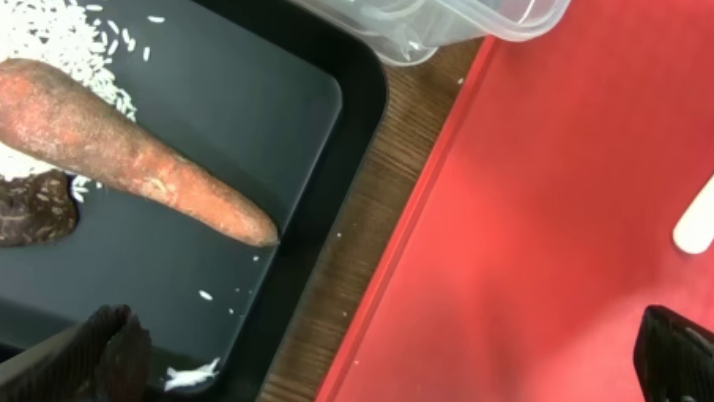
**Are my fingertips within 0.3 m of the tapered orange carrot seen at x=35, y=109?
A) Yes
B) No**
A)

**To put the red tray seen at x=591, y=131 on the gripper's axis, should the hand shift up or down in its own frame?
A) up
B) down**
B)

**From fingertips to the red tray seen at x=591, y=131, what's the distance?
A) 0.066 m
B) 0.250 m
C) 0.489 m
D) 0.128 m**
B)

